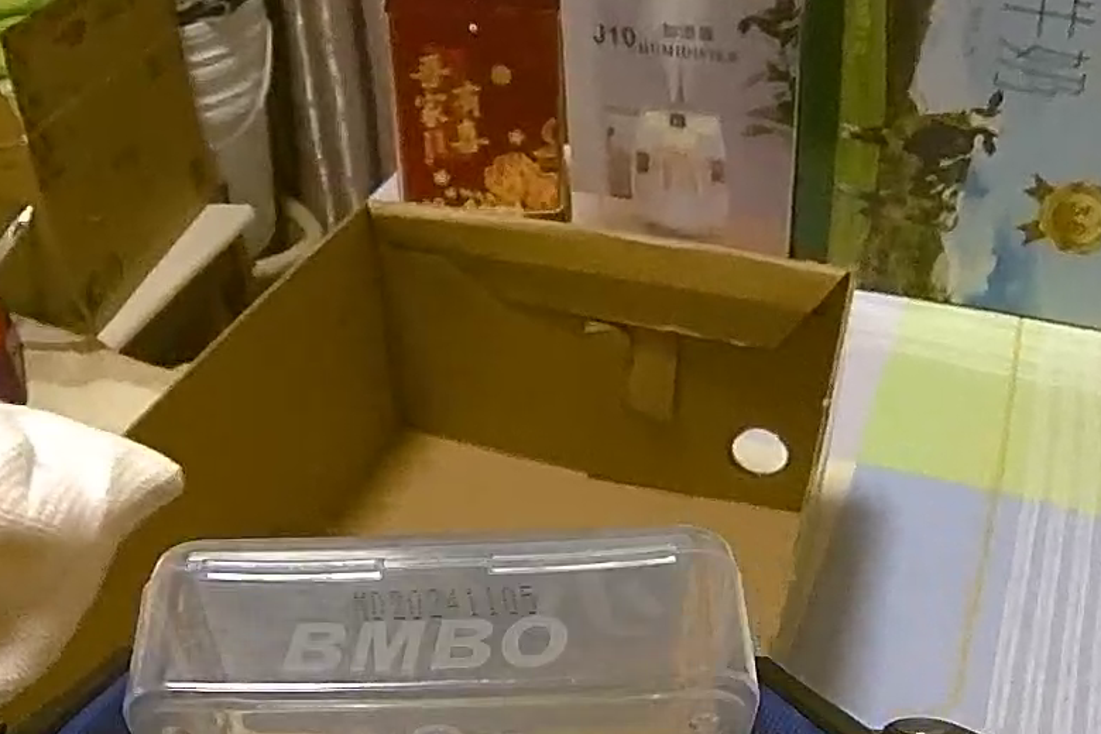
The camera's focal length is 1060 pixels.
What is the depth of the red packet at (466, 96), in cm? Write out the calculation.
Real size ≈ 10.0 cm
Edges: (394, 100), (561, 91)
Size in the image = √((561 − 394)² + (100 − 91)²) = 167 px
Depth = focal length × real size ÷ size in the image = 1060 × 10.0 ÷ 167 = 63.5 cm
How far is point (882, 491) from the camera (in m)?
0.457
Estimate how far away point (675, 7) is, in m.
0.518
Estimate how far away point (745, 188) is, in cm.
56.9
